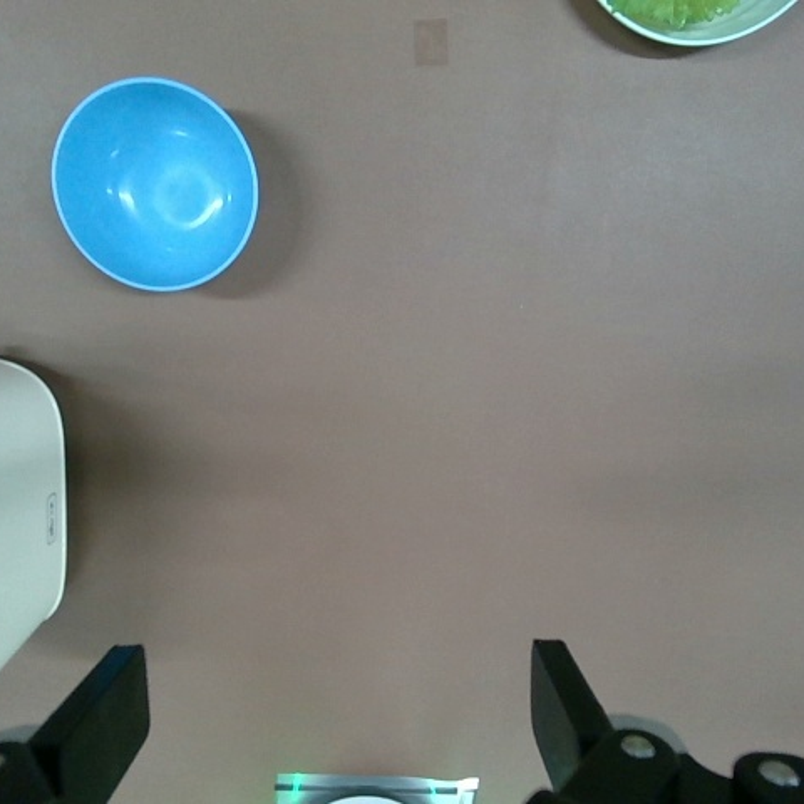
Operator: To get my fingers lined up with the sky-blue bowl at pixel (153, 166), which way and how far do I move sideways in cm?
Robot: 15.4 to the left
